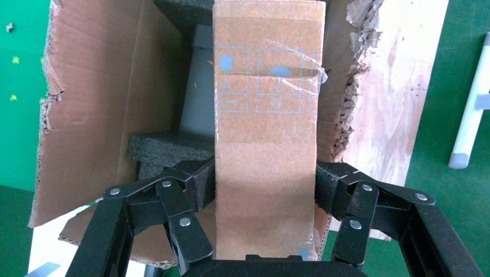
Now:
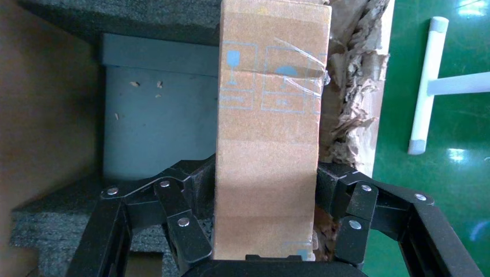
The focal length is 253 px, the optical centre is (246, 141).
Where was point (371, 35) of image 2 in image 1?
[373, 20]
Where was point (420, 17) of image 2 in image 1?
[474, 32]
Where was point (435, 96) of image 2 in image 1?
[485, 111]
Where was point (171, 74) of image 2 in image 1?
hidden
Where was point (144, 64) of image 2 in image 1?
hidden
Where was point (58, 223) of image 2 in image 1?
[156, 146]
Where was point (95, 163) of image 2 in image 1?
[173, 121]
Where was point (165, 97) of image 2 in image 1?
hidden
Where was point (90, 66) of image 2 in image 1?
[180, 48]
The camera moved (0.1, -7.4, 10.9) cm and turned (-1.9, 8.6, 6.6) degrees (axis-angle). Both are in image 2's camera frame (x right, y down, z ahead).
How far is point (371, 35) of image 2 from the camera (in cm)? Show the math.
Match in image 1: (373, 20)
Lens distortion: small
With the camera's turn undone = (373, 20) rotated by (1.9, -8.6, -6.6) degrees = (316, 6)
Parallax in x = 316 − 371 = -55 px
Pixels from centre = 316 − 246 = 70 px
Depth = (focal length × move right − pixels from centre × move ahead) / parallax = (253 × 0.1 − 70 × 10.9) / (-55) = (25.3 − 763) / (-55) = -737.7 / (-55) = 13.4 cm
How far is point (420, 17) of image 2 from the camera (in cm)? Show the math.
Match in image 1: (474, 32)
Lens distortion: small
With the camera's turn undone = (474, 32) rotated by (1.9, -8.6, -6.6) degrees = (403, 13)
Parallax in x = 403 − 420 = -17 px
Pixels from centre = 403 − 246 = 157 px
Depth = (focal length × move right − pixels from centre × move ahead) / parallax = (253 × 0.1 − 157 × 10.9) / (-17) = (25.3 − 1711.3) / (-17) = -1686 / (-17) = 99.2 cm
